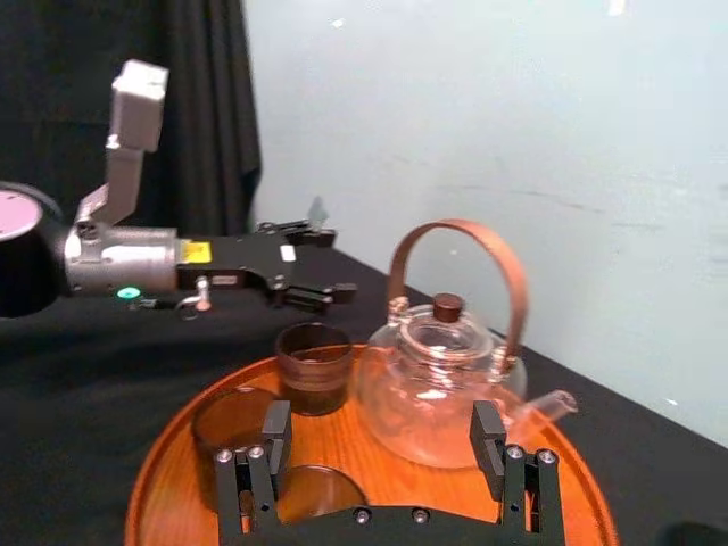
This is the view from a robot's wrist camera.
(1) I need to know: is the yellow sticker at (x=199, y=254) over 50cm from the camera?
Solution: No.
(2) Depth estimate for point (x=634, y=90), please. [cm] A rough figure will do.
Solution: 42cm.
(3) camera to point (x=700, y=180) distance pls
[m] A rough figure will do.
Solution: 0.39m.
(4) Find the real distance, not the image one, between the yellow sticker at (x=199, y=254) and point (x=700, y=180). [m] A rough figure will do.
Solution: 0.44m.
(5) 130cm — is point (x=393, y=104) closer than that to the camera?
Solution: Yes.
